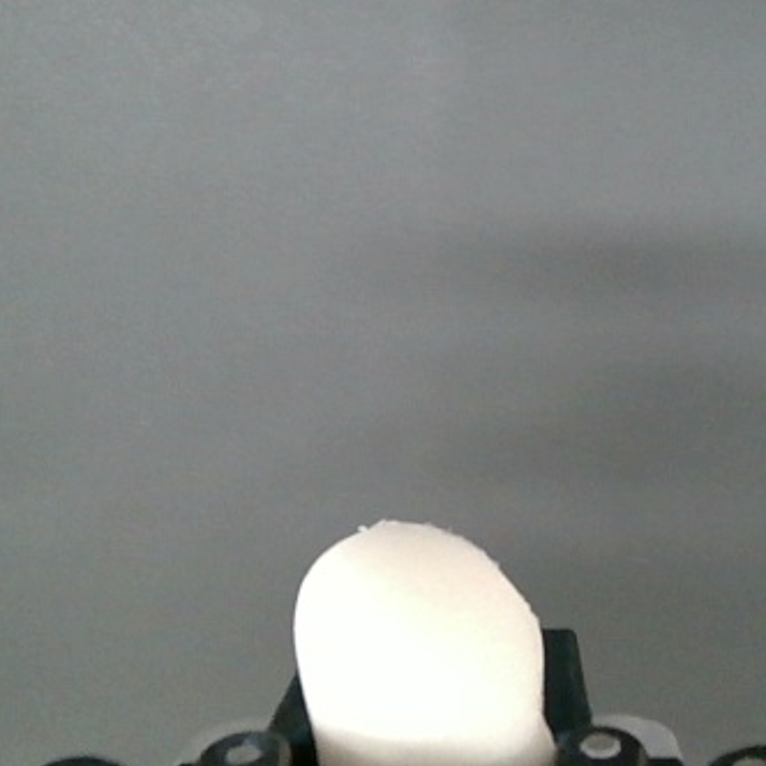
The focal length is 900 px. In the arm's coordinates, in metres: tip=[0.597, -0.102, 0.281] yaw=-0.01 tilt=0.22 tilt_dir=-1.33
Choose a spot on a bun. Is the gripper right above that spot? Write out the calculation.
Bun: at (421, 707)
Spot straight below the gripper: (446, 335)
Error right in the picture ≈ -0.002 m
Error up in the picture ≈ 0.030 m, ignoring height (the point only appears below the landing spot because of the viewpoint)
Picture right, in the arm's axes = (cos(yaw), sin(yaw)) = (cos(-0.01), sin(-0.01)) = (1.000, -0.010)
Picture up, in the arm's axes = (-sin(yaw), cos(yaw)) = (0.010, 1.000)
Move = error right * picture right + error up * picture up = -0.002 * (1.000, -0.010) + 0.030 * (0.010, 1.000) = (-0.002, 0.030) m
New position = tip + move = (0.597, -0.102) + (-0.002, 0.030) = (0.595, -0.072) m
Length of the move = sqrt((-0.002)^2 + 0.030^2) = 0.030 m
Lined up (within 0.02 m)? 0.030 >= 0.02, so no
